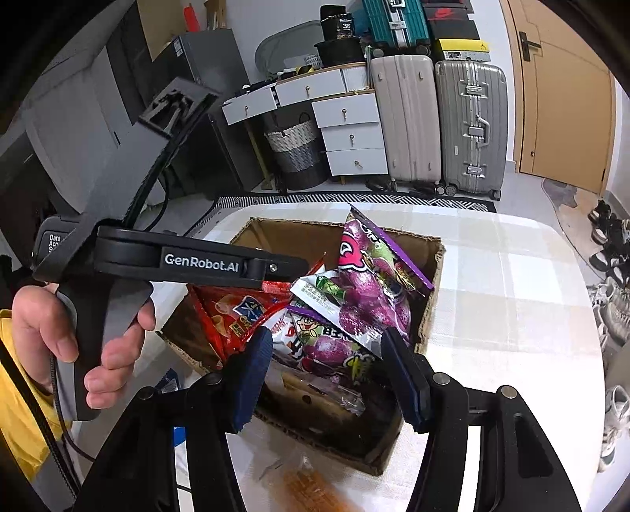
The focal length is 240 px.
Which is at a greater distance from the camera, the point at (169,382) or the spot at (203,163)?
the spot at (203,163)
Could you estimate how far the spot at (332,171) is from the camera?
166.0 centimetres
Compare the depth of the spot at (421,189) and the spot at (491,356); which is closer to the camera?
the spot at (491,356)
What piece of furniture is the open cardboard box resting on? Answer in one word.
Table
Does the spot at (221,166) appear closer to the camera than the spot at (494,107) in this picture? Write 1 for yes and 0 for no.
0
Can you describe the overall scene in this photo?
A hand-held gripper labelled GenrobotAI is held over a table with a pale checked cover, where an open cardboard box contains colourful snack packets. Behind the table are a white desk with drawers, stacked suitcases and a wooden door. Several shoes sit on the floor along the right side.
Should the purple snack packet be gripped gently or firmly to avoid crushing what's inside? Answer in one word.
Gently
